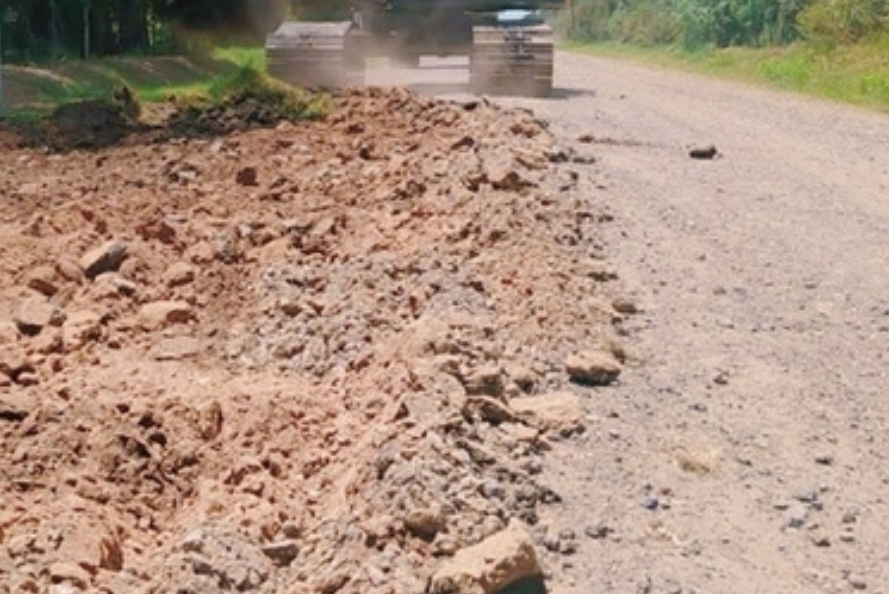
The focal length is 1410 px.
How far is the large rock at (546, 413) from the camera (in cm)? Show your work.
Edge pixels: (510, 410), (582, 404)
Real span ≈ 25.4 cm
Apparent span = √((582 − 510)² + (410 − 404)²) = 72 px
Distance = focal length × real span ÷ apparent span = 1410 × 25.4 ÷ 72 = 497.4 cm
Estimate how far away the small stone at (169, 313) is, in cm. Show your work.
Edge pixels: (138, 319), (192, 307)
Real span ≈ 27.5 cm
Apparent span = √((192 − 138)² + (319 − 307)²) = 55 px
Distance = focal length × real span ÷ apparent span = 1410 × 27.5 ÷ 55 = 705.0 cm
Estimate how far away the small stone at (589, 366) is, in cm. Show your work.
Edge pixels: (564, 368), (622, 368)
Real span ≈ 22.3 cm
Apparent span = 622 − 564 = 58 px
Distance = focal length × real span ÷ apparent span = 1410 × 22.3 ÷ 58 = 542.1 cm
